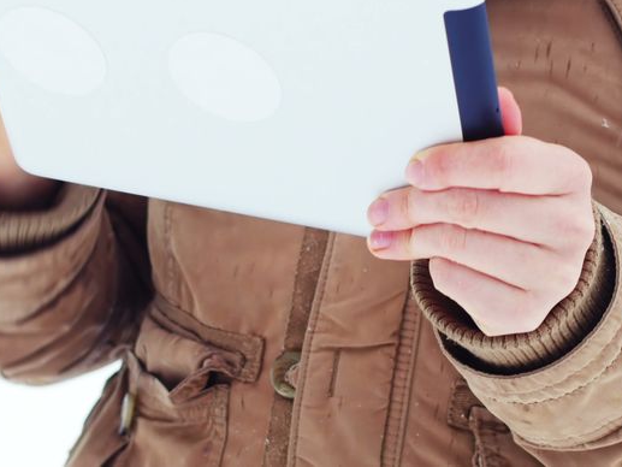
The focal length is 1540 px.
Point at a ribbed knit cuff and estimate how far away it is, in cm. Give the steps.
Pixel: (533, 341)
Edge pixels: (442, 336), (611, 291)
Apparent span = √((611 - 442)² + (336 - 291)²) = 175 px
Actual span ≈ 7.4 cm
Depth = focal length · actual span / apparent span = 1540 · 7.4 / 175 = 65.1 cm
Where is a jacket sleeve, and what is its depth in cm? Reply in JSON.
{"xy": [27, 276], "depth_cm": 79.3}
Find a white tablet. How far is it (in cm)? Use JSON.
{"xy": [215, 41], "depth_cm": 61.1}
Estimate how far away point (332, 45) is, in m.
0.596
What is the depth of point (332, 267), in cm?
78.5
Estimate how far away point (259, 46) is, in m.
0.606
